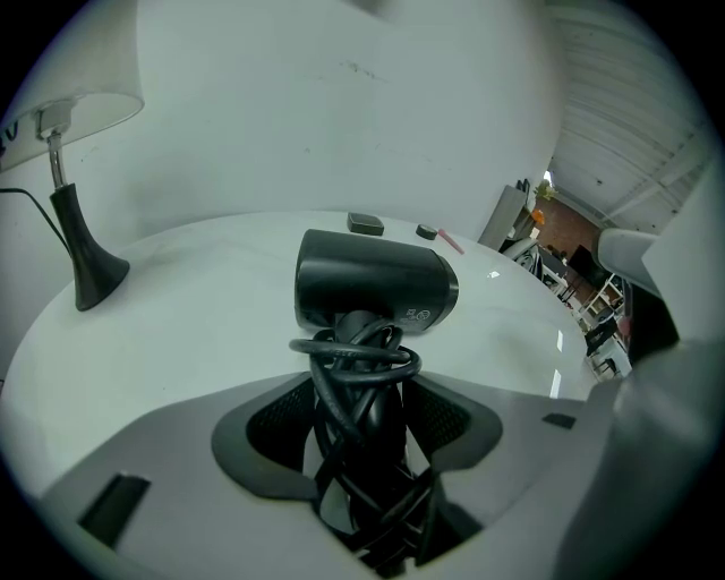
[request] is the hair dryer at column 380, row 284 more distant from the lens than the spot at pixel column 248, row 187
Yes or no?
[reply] no
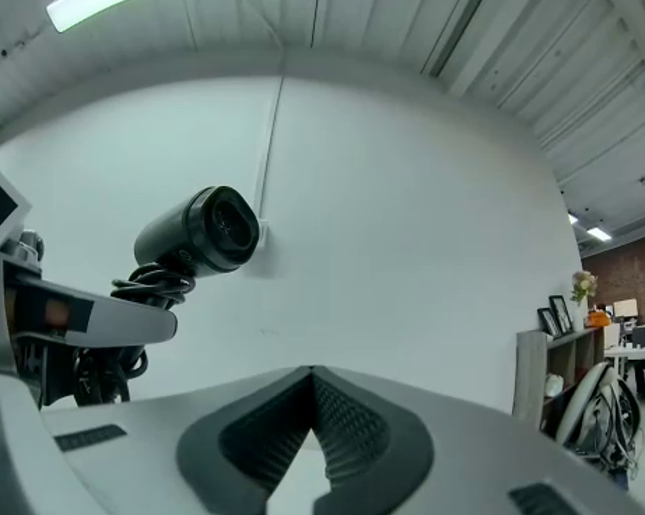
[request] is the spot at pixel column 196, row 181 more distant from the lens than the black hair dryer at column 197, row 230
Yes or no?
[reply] yes
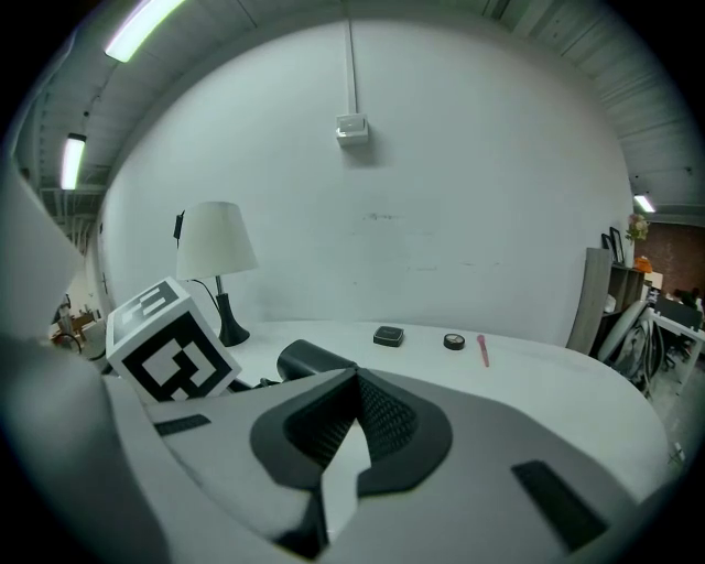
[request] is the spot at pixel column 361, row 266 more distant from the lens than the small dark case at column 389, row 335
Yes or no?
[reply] yes
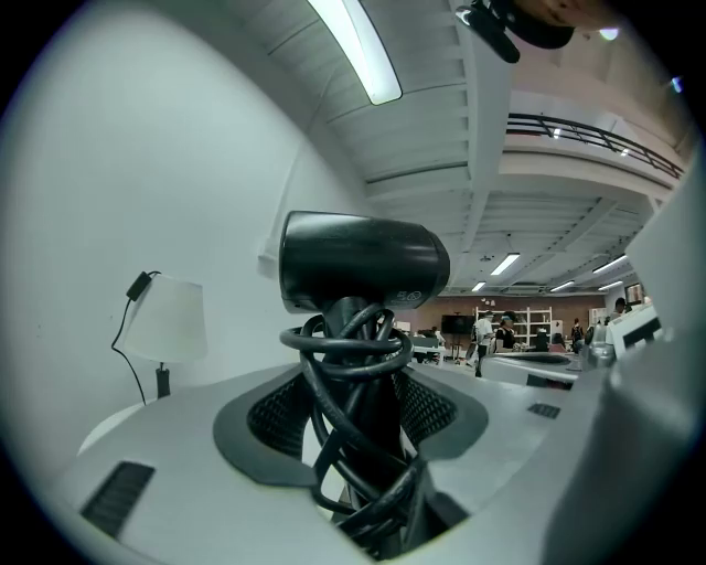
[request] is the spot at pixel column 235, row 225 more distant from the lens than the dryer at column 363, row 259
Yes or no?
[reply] yes
